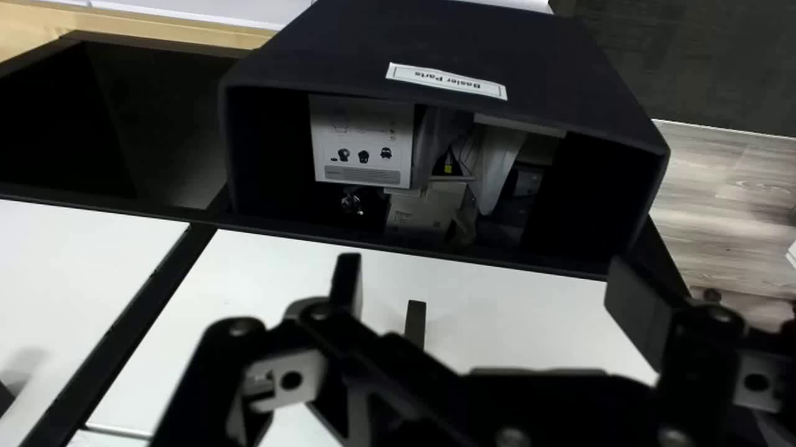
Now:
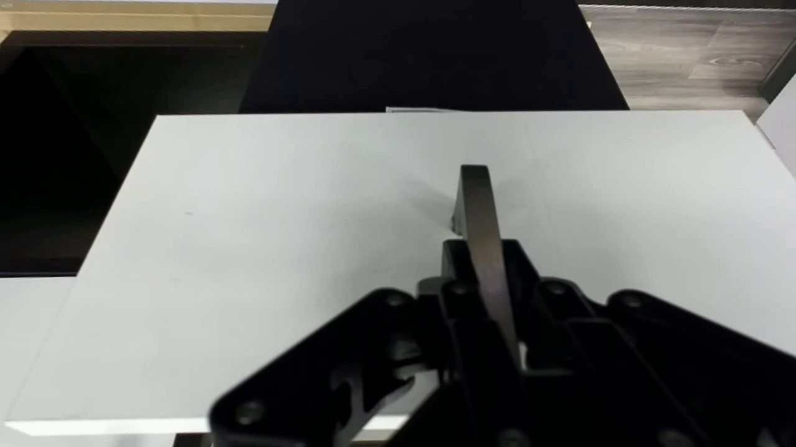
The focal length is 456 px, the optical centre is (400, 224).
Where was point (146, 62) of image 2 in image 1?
[185, 69]
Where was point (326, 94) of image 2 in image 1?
[334, 53]
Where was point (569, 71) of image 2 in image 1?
[582, 73]
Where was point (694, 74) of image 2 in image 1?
[720, 193]
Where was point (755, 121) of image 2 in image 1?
[786, 250]
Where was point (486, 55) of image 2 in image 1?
[499, 52]
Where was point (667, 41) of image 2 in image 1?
[692, 158]
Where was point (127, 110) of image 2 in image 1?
[157, 114]
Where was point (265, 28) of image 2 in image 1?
hidden
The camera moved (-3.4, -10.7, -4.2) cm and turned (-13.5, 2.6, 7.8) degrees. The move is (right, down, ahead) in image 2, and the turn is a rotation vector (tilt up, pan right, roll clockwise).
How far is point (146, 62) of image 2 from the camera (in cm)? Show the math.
Same point in image 1: (185, 69)
Lens distortion: small
Without the rotation = (185, 69) rotated by (13.5, -2.6, -7.8) degrees = (103, -31)
Parallax in y = -31 - 62 = -93 px
Pixels from centre = -31 - 224 = -255 px
Depth = (focal length * move down - pixels from centre * move ahead) / parallax = (456 * (-10.7) - (-255) * (-4.2)) / (-93) = (-4879.2 - 1071) / (-93) = -5950.2 / (-93) = 64.0 cm
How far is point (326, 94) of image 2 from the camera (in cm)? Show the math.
Same point in image 1: (334, 53)
Lens distortion: small
Without the rotation = (334, 53) rotated by (13.5, -2.6, -7.8) degrees = (269, -72)
Parallax in y = -72 - 94 = -166 px
Pixels from centre = -72 - 224 = -296 px
Depth = (focal length * move down - pixels from centre * move ahead) / parallax = (456 * (-10.7) - (-296) * (-4.2)) / (-166) = (-4879.2 - 1243.2) / (-166) = -6122.4 / (-166) = 36.9 cm
